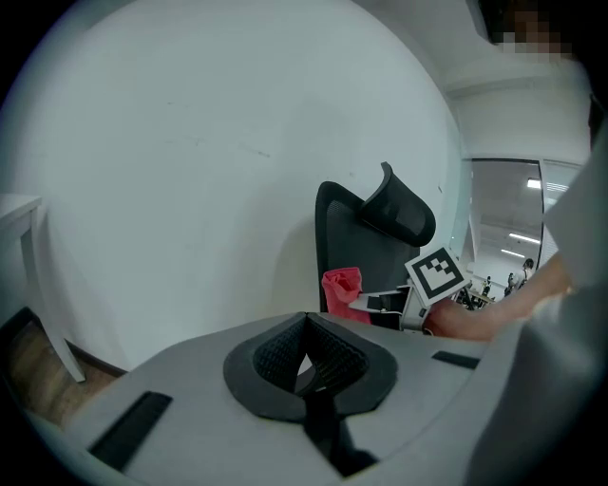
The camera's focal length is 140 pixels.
1. Distance of the point at column 346, row 304 relative to the point at column 398, row 306?
a: 62 millimeters
b: 91 millimeters
c: 42 millimeters
d: 29 millimeters
b
2. does the camera sit more than 32 millimeters from the point at column 328, row 331
a: No
b: Yes
b
3. If you measured straight from the point at column 300, row 235 to the point at column 354, row 131 with a ruler, what would you get?
a: 395 millimeters
b: 199 millimeters
a
